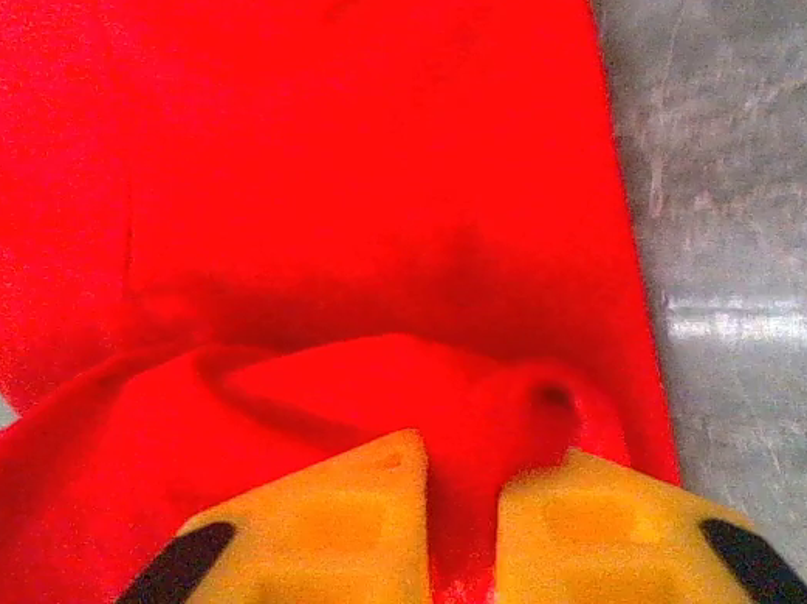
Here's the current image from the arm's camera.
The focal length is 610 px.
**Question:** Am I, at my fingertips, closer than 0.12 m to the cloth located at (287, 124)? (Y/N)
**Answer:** Y.

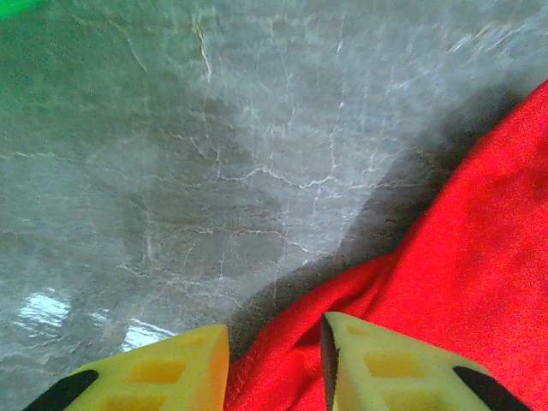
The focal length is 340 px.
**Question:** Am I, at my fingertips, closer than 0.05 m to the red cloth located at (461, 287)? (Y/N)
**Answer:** N.

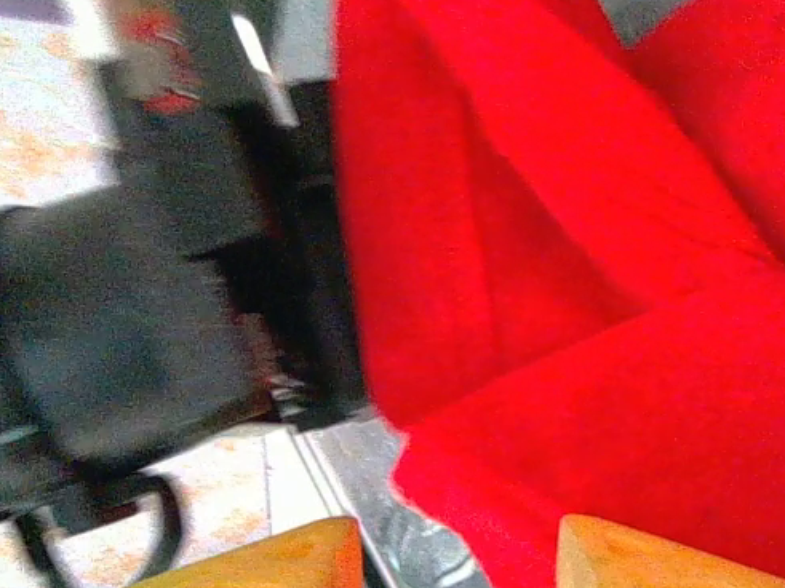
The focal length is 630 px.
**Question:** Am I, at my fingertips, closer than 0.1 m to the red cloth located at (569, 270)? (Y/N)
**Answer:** Y.

